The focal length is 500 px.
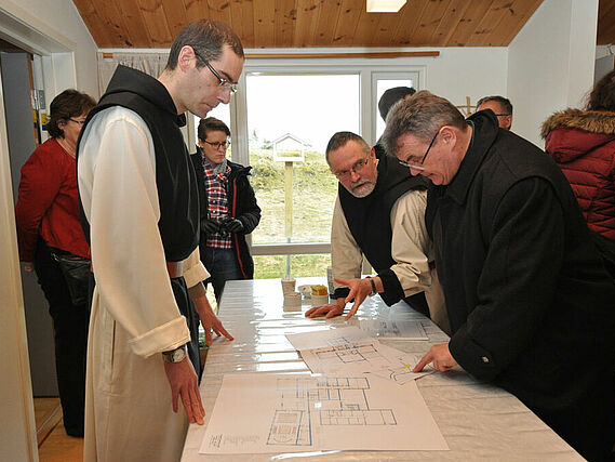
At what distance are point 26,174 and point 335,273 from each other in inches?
60.6

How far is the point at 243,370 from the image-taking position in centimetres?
139

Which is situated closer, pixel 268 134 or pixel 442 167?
pixel 442 167

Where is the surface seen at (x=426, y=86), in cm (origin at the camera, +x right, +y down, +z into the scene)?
(98, -120, 417)

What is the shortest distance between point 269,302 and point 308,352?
620 millimetres

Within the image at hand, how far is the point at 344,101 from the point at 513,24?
1410 millimetres

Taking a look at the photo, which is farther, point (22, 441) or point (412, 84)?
point (412, 84)

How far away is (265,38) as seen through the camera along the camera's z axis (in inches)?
150

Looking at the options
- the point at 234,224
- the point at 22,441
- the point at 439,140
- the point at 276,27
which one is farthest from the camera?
the point at 276,27

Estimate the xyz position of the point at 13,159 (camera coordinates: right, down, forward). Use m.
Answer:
(-1.72, -0.42, 2.88)

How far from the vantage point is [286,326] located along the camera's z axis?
178 cm

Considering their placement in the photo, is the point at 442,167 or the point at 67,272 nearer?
the point at 442,167

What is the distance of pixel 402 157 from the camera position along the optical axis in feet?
4.87

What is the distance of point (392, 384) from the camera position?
50.6 inches

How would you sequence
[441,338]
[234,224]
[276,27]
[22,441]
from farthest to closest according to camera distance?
[276,27]
[234,224]
[22,441]
[441,338]

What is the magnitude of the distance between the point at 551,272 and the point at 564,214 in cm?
16

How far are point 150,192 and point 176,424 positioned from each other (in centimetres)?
62

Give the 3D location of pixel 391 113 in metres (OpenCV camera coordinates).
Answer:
(0.25, -0.36, 1.52)

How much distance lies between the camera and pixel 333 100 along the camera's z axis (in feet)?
13.8

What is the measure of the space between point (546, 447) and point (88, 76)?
3.54 metres

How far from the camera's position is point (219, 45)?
1296mm

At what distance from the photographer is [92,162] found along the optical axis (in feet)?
3.91

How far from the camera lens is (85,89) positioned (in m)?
3.41
